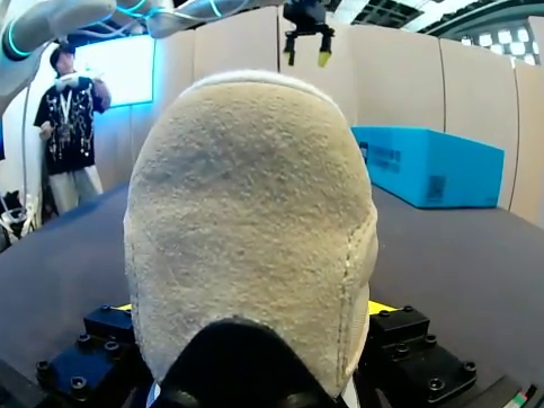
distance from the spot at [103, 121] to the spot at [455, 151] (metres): 2.4
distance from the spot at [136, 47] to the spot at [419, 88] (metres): 2.4
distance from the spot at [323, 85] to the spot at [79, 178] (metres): 1.9
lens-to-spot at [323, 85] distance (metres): 1.6
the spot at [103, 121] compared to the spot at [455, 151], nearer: spot at [455, 151]
